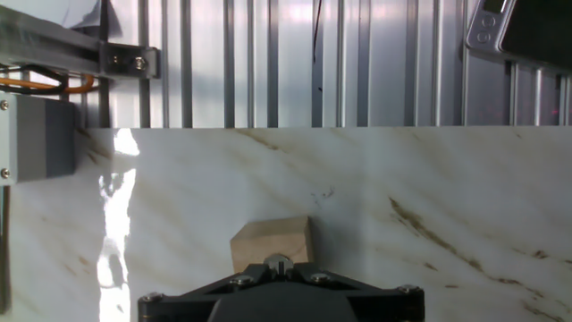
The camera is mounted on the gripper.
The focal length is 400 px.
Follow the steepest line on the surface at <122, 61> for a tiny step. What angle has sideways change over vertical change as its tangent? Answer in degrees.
around 34°
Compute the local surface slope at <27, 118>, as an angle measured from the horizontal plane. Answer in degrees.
around 88°
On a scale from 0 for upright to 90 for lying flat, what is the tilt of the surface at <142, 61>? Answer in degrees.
around 63°
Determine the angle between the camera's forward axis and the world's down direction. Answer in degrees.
around 8°
